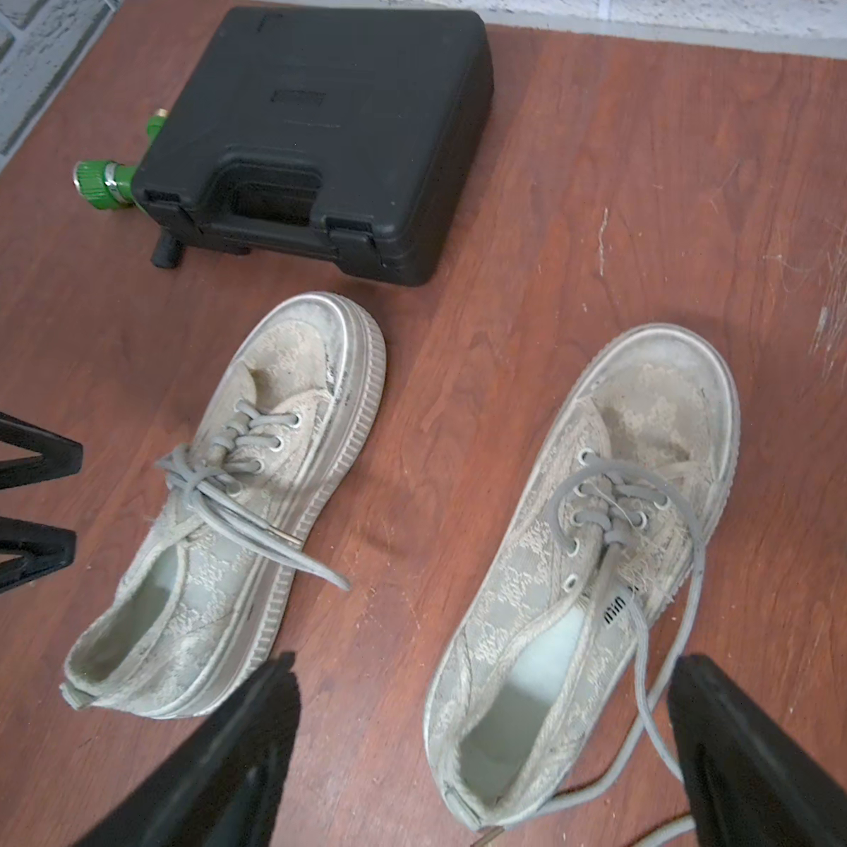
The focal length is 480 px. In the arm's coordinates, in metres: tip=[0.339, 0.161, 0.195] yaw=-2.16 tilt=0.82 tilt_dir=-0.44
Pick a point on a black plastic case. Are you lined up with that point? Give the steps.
Black plastic case: at (309, 154)
Spot straight below the gripper: (532, 642)
Gap right in the image ≈ -0.141 m
Gap up in the image ≈ 0.275 m
Image right, in the arm's axes = (cos(yaw), sin(yaw)) = (cos(-2.16), sin(-2.16)) = (-0.556, -0.831)
Image up, in the arm's axes = (-sin(yaw), cos(yaw)) = (0.831, -0.556)
Move = gap right × image right + gap up × image up = -0.141 × (-0.556, -0.831) + 0.275 × (0.831, -0.556) = (0.307, -0.036) m
Target = tip + move = (0.339, 0.161) + (0.307, -0.036) = (0.646, 0.125) m
Distance to move = √(0.307² + (-0.036)²) = 0.309 m
Lined up (within 0.02 m)? 0.309 ≥ 0.02, so no
